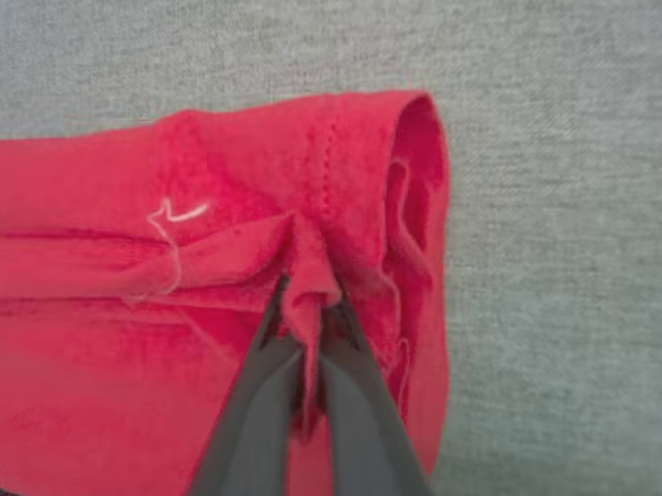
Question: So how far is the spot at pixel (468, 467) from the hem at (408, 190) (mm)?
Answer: 64 millimeters

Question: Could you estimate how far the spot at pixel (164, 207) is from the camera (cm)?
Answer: 11.1 centimeters

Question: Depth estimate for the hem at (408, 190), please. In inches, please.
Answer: 3.9 inches

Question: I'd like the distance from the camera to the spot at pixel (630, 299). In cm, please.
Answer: 9.2 centimeters

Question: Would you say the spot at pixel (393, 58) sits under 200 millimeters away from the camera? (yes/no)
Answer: Yes

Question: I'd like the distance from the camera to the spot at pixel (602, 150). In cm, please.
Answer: 9.2 centimeters

